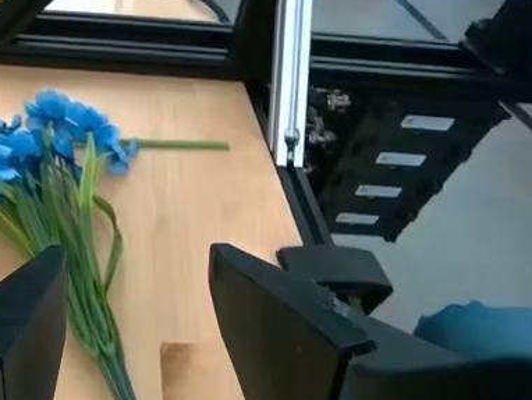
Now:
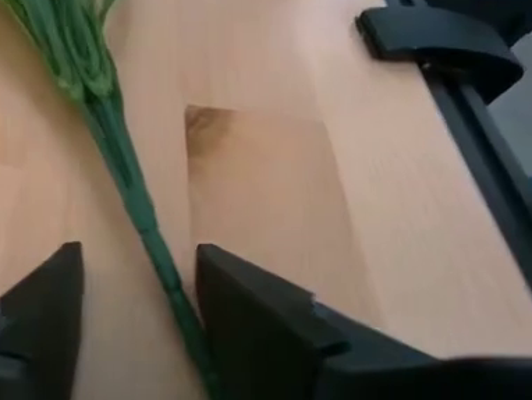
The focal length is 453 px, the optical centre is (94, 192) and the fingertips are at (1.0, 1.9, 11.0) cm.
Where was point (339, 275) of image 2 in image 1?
out of view
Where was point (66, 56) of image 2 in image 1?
[87, 327]
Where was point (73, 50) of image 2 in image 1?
[91, 323]
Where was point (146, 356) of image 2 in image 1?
out of view
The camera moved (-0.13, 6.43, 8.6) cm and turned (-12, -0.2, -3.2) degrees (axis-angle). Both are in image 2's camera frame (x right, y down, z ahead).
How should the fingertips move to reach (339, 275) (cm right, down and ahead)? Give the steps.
Same point in image 1: out of view, so can't triangulate
Depth ≈ 11.8 cm
Right of the camera = (x − centre x) × depth / focal length = (339 − 94) × 11.8 / 453 = 6.4 cm
Down from the camera = (y − centre y) × depth / focal length = (275 − 192) × 11.8 / 453 = 2.2 cm
Offset = (right, down, depth) − fingertips = (6.4, 2.2, 11.8) − (1.0, 1.9, 11.0) = (5.4, 0.3, 0.8) cm
If I closed now, would that point be between the fingertips? no
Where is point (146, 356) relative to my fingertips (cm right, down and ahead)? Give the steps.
Same point in image 1: out of view, so can't triangulate
Depth ≈ 10.2 cm
Right of the camera = (x − centre x) × depth / focal length = (146 − 94) × 10.2 / 453 = 1.2 cm
Down from the camera = (y − centre y) × depth / focal length = (356 − 192) × 10.2 / 453 = 3.7 cm
Offset = (right, down, depth) − fingertips = (1.2, 3.7, 10.2) − (1.0, 1.9, 11.0) = (0.2, 1.8, -0.8) cm
If I closed now, would that point be between the fingertips? maybe
